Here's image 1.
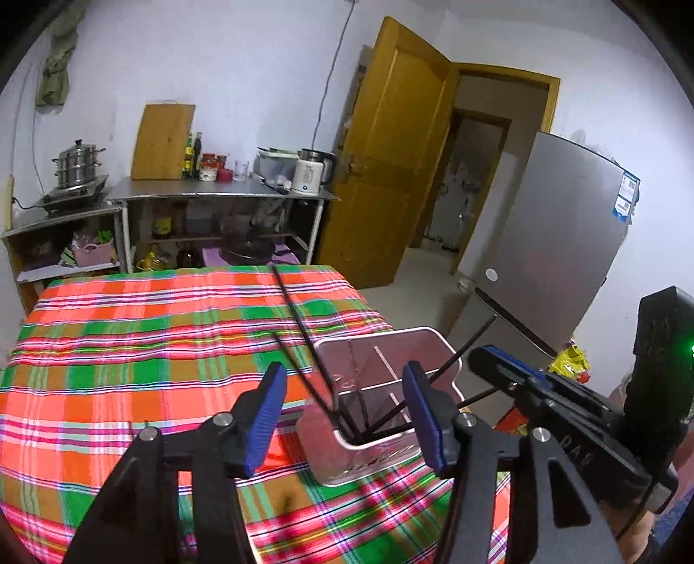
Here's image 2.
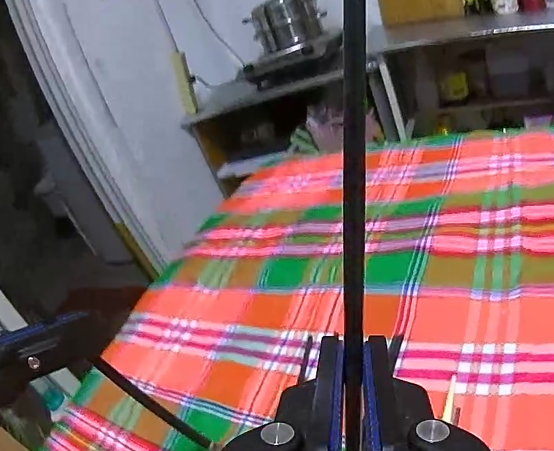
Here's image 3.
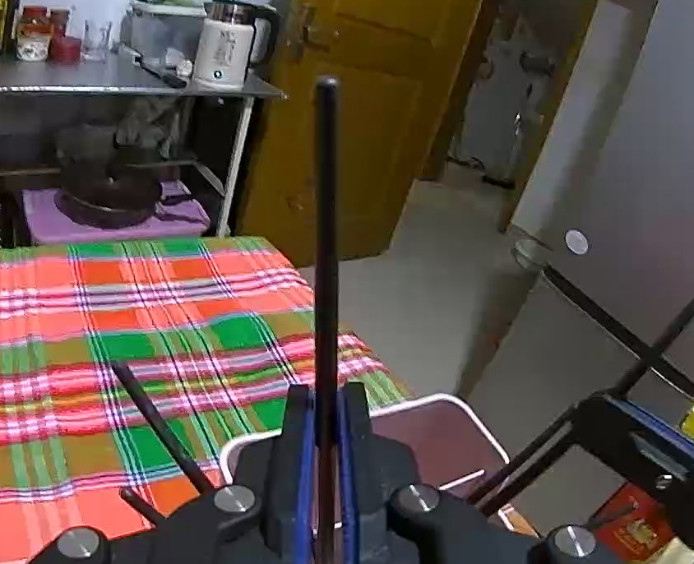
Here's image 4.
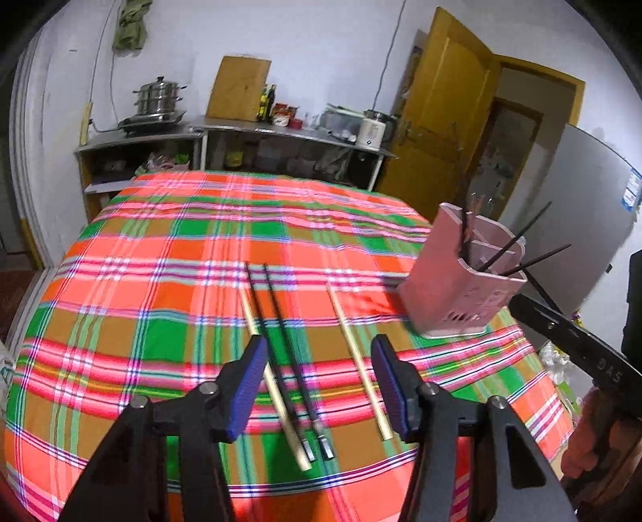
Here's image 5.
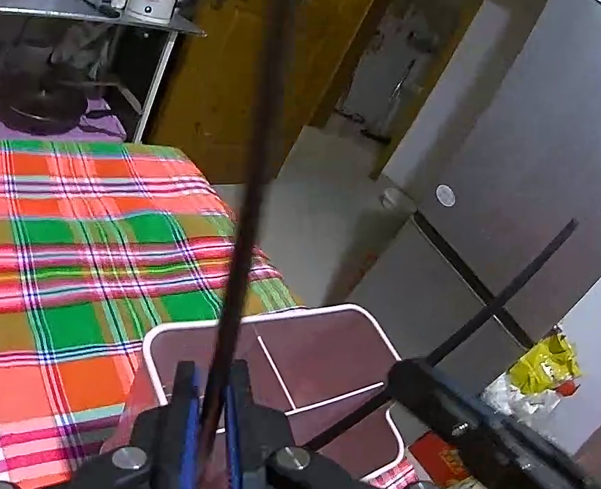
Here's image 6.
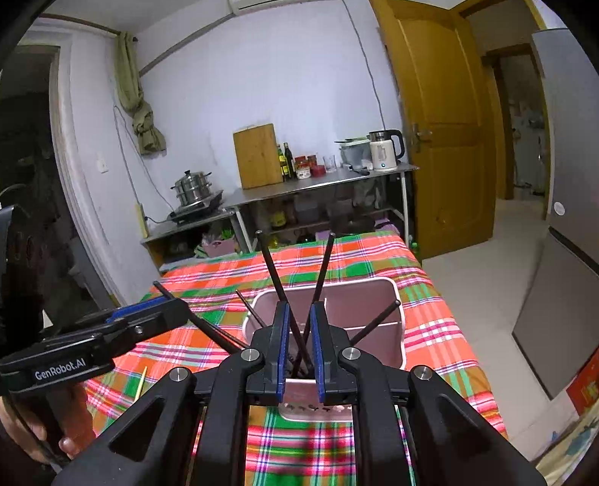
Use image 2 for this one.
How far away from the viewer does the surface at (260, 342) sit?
365 millimetres
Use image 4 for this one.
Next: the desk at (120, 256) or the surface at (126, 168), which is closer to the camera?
the desk at (120, 256)
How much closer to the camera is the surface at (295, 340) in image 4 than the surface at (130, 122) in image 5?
1138 millimetres
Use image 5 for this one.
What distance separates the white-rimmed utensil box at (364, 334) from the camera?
264 millimetres
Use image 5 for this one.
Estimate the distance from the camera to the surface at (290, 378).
272 millimetres
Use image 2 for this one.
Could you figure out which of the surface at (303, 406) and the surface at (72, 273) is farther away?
the surface at (72, 273)
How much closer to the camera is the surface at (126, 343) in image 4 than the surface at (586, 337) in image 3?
872 millimetres
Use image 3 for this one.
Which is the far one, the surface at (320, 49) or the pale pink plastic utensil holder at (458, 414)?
the surface at (320, 49)
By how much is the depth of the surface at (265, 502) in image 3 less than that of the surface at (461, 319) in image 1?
1070 millimetres
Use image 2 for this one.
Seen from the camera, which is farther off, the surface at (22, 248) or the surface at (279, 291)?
the surface at (22, 248)
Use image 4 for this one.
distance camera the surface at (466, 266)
222 millimetres
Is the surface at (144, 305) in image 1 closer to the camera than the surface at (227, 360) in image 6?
nope
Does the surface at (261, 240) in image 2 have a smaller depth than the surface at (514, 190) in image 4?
yep
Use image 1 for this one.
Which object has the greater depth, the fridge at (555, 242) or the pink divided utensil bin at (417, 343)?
the fridge
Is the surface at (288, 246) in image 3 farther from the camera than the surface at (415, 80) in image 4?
yep
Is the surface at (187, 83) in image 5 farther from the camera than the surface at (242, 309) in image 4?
yep
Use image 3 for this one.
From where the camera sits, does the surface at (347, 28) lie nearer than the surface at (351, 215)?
yep
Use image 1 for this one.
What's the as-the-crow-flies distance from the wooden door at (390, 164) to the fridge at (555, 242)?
1143 millimetres
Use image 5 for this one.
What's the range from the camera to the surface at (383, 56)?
3453 millimetres
